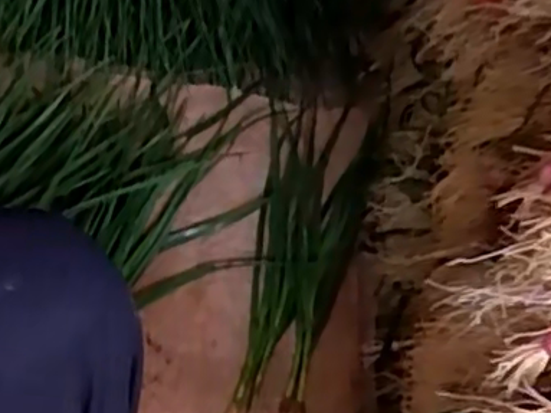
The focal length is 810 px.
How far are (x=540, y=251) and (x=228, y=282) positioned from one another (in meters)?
0.490

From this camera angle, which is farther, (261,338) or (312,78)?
(312,78)

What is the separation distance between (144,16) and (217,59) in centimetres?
10.9

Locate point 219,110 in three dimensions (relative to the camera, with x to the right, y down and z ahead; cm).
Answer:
(-7.3, -12.5, 105.8)

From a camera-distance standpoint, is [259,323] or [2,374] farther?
[259,323]

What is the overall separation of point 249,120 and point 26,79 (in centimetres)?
29.6

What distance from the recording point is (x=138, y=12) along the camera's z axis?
1.099 m

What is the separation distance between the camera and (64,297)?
354mm

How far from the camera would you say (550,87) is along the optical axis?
575 millimetres

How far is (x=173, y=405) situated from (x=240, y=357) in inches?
3.68

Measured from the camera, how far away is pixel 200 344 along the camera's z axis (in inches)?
33.56

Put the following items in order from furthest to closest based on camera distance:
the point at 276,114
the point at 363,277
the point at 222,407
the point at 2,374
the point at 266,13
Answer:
the point at 266,13 > the point at 276,114 > the point at 363,277 > the point at 222,407 > the point at 2,374

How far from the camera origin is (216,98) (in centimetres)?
106.2

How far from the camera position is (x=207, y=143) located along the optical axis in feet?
3.346

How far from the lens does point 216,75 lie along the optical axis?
3.516ft

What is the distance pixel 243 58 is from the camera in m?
1.119

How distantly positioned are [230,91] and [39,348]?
0.742 meters

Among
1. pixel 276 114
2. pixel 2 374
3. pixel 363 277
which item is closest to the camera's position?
pixel 2 374

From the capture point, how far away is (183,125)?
1.045 m

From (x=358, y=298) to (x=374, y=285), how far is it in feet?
0.074

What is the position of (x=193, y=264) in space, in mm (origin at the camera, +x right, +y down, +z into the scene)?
(-93, 65, 916)

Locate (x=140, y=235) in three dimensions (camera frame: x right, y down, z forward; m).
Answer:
(-0.154, 0.033, 0.916)
